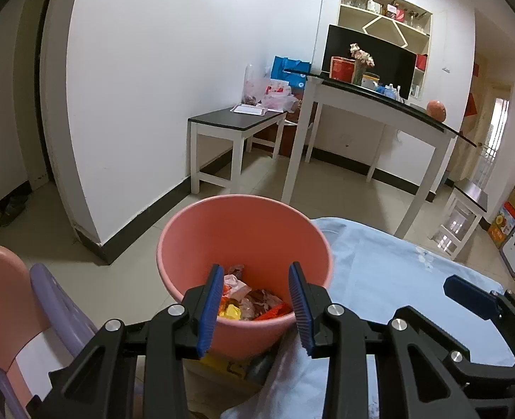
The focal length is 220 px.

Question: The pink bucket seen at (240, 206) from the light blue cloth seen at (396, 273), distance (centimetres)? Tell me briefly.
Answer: 28.7 cm or so.

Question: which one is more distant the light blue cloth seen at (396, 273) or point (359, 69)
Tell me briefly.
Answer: Point (359, 69) is the more distant one.

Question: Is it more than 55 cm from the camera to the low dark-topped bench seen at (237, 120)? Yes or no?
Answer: yes

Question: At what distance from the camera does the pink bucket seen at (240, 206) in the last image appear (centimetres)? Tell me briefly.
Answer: Its depth is about 35.7 cm.

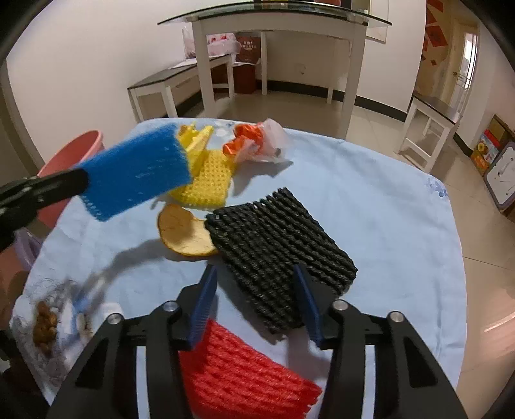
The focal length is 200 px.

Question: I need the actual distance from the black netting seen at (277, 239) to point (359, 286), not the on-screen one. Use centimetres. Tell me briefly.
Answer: That's roughly 7.7 cm.

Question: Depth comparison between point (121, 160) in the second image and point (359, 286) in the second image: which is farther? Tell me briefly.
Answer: Point (359, 286) in the second image, I'd say.

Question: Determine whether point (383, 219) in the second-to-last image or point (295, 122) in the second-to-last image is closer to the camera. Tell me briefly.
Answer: Closer: point (383, 219) in the second-to-last image

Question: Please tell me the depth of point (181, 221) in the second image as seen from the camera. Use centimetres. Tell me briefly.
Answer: Maybe 16.0 cm.

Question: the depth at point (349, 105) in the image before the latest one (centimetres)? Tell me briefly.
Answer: 70.2 cm from the camera.

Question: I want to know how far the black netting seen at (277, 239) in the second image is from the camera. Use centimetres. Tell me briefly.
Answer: Depth: 14.0 cm.

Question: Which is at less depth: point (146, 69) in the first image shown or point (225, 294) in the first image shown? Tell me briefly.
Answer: The closer one is point (225, 294) in the first image shown.

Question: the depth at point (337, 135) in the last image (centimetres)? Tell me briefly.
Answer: The camera is 74.5 cm from point (337, 135) in the last image.

